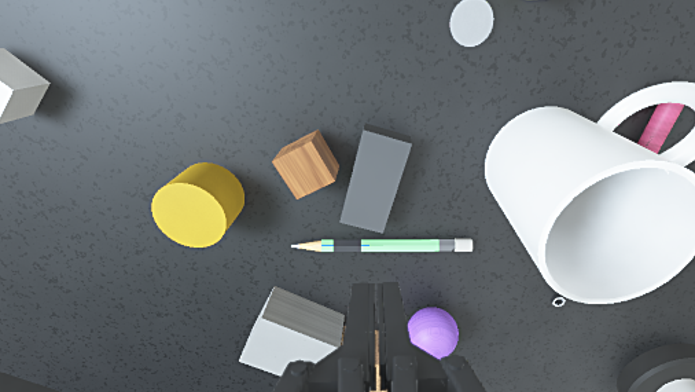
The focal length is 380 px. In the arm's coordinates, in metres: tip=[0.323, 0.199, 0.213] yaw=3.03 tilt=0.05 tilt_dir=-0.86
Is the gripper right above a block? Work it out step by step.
Block: pixel (375, 178)
Spot straight below the gripper: (379, 183)
Gap right in the picture ~ -0.002 m
Gap up in the picture ~ 0.004 m
Picture right, in the arm's axes = (cos(yaw), sin(yaw)) = (cos(3.03), sin(3.03)) = (-0.994, 0.111)
Picture up, in the arm's axes = (-sin(yaw), cos(yaw)) = (-0.111, -0.994)
Move = gap right * picture right + gap up * picture up = -0.002 * (-0.994, 0.111) + 0.004 * (-0.111, -0.994) = (0.002, -0.004) m
New position = tip + move = (0.323, 0.199) + (0.002, -0.004) = (0.325, 0.195) m
Length of the move = sqrt(0.002**2 + (-0.004)**2) = 0.004 m
Lined up (within 0.02 m)? 0.004 < 0.02, so yes
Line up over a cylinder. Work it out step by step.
Cylinder: pixel (198, 205)
Spot straight below the gripper: (379, 183)
Gap right in the picture ~ -0.113 m
Gap up in the picture ~ -0.006 m
Picture right, in the arm's axes = (cos(yaw), sin(yaw)) = (cos(3.03), sin(3.03)) = (-0.994, 0.111)
Picture up, in the arm's axes = (-sin(yaw), cos(yaw)) = (-0.111, -0.994)
Move = gap right * picture right + gap up * picture up = -0.113 * (-0.994, 0.111) + (-0.006) * (-0.111, -0.994) = (0.113, -0.007) m
New position = tip + move = (0.323, 0.199) + (0.113, -0.007) = (0.436, 0.192) m
Length of the move = sqrt(0.113**2 + (-0.007)**2) = 0.113 m
Lined up to begin with (within 0.02 m)? 0.113 >= 0.02, so no
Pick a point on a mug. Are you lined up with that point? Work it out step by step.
Mug: pixel (617, 212)
Spot straight below the gripper: (379, 183)
Gap right in the picture ~ 0.142 m
Gap up in the picture ~ -0.006 m
Picture right, in the arm's axes = (cos(yaw), sin(yaw)) = (cos(3.03), sin(3.03)) = (-0.994, 0.111)
Picture up, in the arm's axes = (-sin(yaw), cos(yaw)) = (-0.111, -0.994)
Move = gap right * picture right + gap up * picture up = 0.142 * (-0.994, 0.111) + (-0.006) * (-0.111, -0.994) = (-0.140, 0.022) m
New position = tip + move = (0.323, 0.199) + (-0.140, 0.022) = (0.183, 0.221) m
Length of the move = sqrt((-0.140)**2 + 0.022**2) = 0.142 m
Lined up (within 0.02 m)? 0.142 >= 0.02, so no
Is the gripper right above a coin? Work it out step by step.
Coin: pixel (471, 21)
Spot straight below the gripper: (379, 183)
Gap right in the picture ~ 0.055 m
Gap up in the picture ~ 0.092 m
Picture right, in the arm's axes = (cos(yaw), sin(yaw)) = (cos(3.03), sin(3.03)) = (-0.994, 0.111)
Picture up, in the arm's axes = (-sin(yaw), cos(yaw)) = (-0.111, -0.994)
Move = gap right * picture right + gap up * picture up = 0.055 * (-0.994, 0.111) + 0.092 * (-0.111, -0.994) = (-0.065, -0.085) m
New position = tip + move = (0.323, 0.199) + (-0.065, -0.085) = (0.258, 0.114) m
Length of the move = sqrt((-0.065)**2 + (-0.085)**2) = 0.107 m
Lined up (within 0.02 m)? 0.107 >= 0.02, so no
